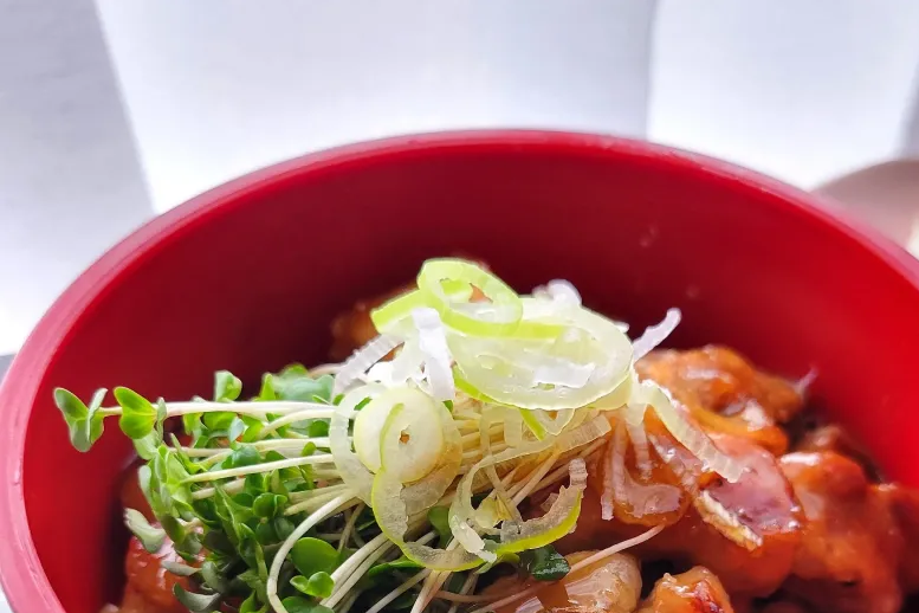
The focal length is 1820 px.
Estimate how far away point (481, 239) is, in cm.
32.9
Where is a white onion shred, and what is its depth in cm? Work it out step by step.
Position in the image: (434, 353)
Edge pixels: (424, 307), (446, 400)
Apparent size = sqrt((446 - 424)^2 + (400 - 307)^2) = 96 px
Actual size: about 1.4 cm
Distance from the camera = focal length * actual size / apparent size = 1820 * 1.4 / 96 = 26.5 cm
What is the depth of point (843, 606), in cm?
29.1
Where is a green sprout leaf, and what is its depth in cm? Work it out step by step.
Position in the image: (297, 386)
Edge pixels: (260, 386), (334, 386)
Apparent size = 334 - 260 = 74 px
Actual size: about 1.2 cm
Distance from the camera = focal length * actual size / apparent size = 1820 * 1.2 / 74 = 29.5 cm
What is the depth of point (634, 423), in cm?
27.2
